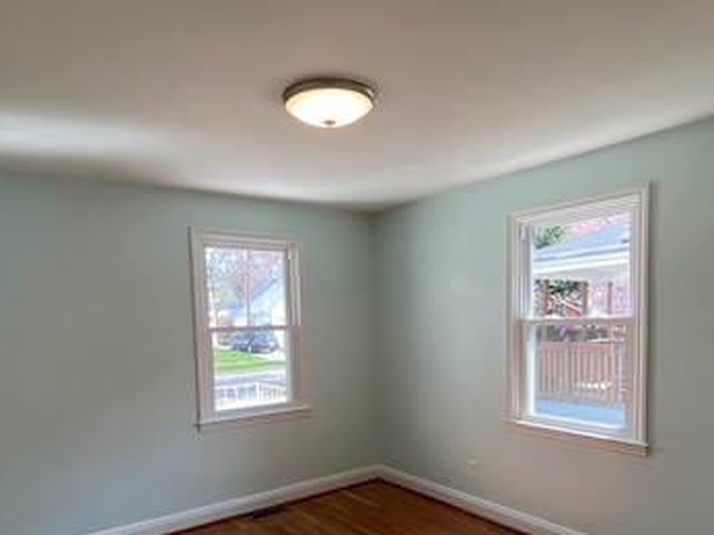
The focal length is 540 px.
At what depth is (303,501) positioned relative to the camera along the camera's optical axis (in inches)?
161

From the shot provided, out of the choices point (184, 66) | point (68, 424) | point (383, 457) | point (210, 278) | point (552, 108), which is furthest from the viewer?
point (383, 457)

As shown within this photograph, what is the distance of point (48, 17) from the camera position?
1.75m

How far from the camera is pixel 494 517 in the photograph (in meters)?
3.58

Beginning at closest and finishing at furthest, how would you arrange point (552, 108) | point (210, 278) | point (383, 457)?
1. point (552, 108)
2. point (210, 278)
3. point (383, 457)

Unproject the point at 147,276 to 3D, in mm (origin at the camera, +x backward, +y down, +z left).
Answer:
(-3633, 94, 1407)

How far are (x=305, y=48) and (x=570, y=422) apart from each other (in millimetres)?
2641

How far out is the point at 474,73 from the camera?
7.24 ft

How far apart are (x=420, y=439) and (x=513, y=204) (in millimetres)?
1983

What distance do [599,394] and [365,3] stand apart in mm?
2551

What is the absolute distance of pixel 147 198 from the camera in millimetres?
3704

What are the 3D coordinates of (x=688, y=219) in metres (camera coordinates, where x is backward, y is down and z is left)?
(-2.82, -0.21, -1.68)

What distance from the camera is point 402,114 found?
2.60 m

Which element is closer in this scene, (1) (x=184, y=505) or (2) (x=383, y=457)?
(1) (x=184, y=505)

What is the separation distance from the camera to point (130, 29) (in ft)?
6.01

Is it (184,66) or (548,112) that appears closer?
(184,66)

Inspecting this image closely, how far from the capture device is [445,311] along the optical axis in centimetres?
411

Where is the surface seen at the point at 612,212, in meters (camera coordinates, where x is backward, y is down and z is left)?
(-3.18, -0.28, -1.46)

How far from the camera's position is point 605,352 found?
3.16 m

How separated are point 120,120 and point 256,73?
31.5 inches

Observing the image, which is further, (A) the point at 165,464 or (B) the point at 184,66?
(A) the point at 165,464

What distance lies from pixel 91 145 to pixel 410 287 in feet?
8.23

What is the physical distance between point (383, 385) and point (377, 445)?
56 cm
